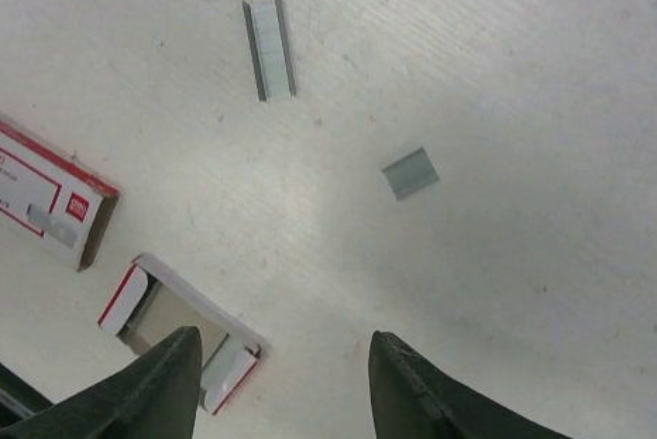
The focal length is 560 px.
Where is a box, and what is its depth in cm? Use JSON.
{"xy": [23, 181], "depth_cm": 23.7}
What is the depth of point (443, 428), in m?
0.082
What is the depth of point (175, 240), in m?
0.240
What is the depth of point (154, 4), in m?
0.213
